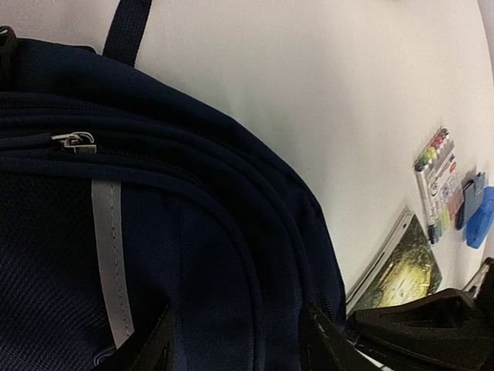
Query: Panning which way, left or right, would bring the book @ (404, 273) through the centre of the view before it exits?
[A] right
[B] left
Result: A
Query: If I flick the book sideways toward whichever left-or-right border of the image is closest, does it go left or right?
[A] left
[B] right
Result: B
